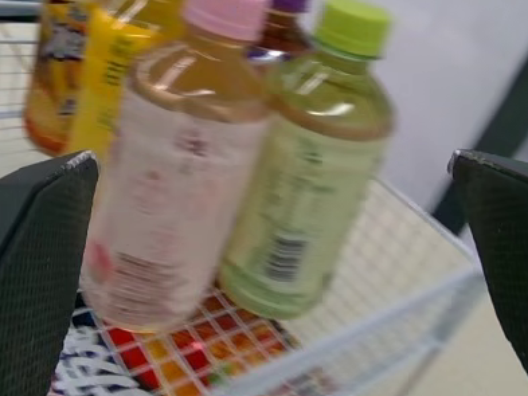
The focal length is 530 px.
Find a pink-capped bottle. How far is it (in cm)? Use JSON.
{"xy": [192, 121], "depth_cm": 20.3}
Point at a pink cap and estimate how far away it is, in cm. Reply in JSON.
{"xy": [226, 7], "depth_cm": 20.1}
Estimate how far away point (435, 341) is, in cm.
29.9
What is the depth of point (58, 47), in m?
0.307
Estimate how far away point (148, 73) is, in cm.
21.0
